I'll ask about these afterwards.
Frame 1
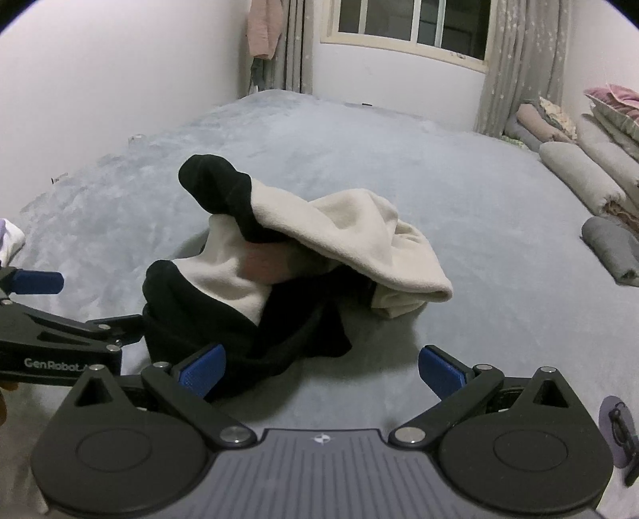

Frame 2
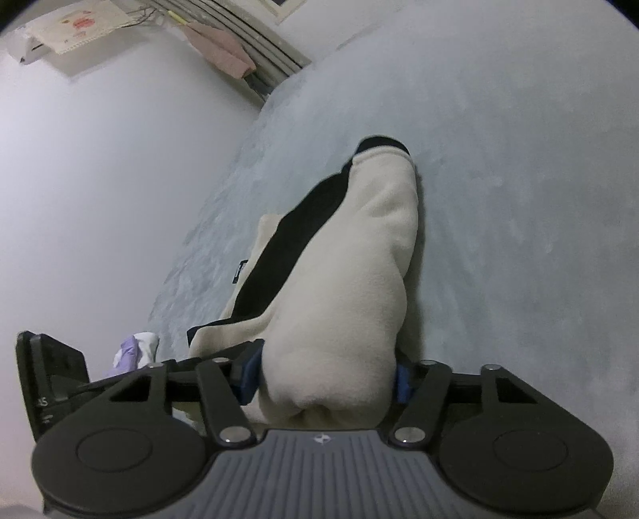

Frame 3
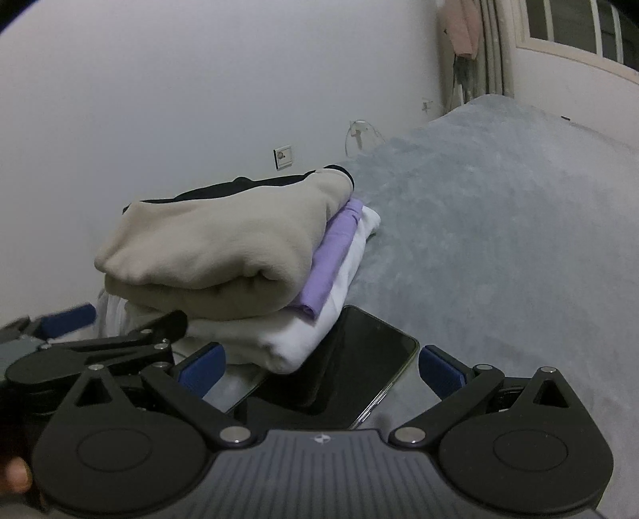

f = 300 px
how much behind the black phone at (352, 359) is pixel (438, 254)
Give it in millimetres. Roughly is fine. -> 72 mm
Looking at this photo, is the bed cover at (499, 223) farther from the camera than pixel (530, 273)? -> Yes
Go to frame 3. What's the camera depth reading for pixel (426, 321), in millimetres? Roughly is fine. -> 224 mm
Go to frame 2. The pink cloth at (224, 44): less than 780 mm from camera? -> No
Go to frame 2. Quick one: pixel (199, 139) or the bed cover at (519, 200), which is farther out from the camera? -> Pixel (199, 139)
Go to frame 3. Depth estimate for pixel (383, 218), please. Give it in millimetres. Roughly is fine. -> 338 mm
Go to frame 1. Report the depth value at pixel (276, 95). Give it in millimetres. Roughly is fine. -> 1255 mm
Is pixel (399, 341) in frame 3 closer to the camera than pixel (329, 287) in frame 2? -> No
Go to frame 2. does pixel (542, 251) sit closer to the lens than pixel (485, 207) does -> Yes
